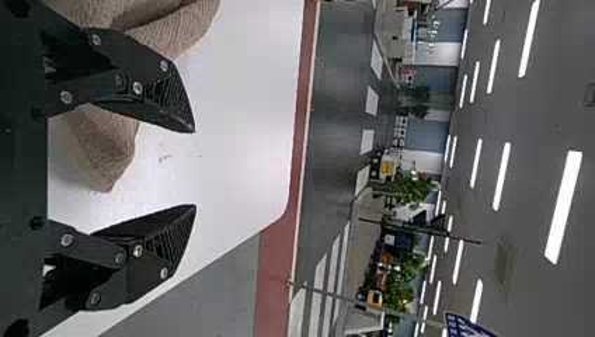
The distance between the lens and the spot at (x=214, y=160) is thirty-seven centimetres.
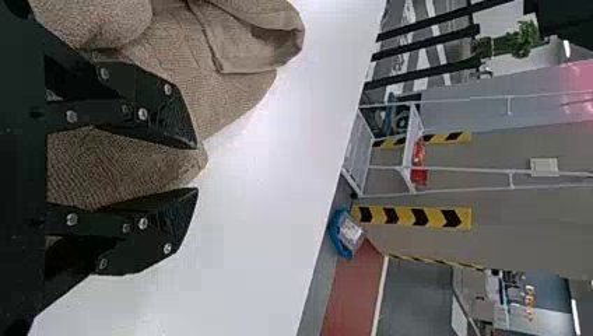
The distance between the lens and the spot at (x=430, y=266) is four hundred seventeen centimetres.
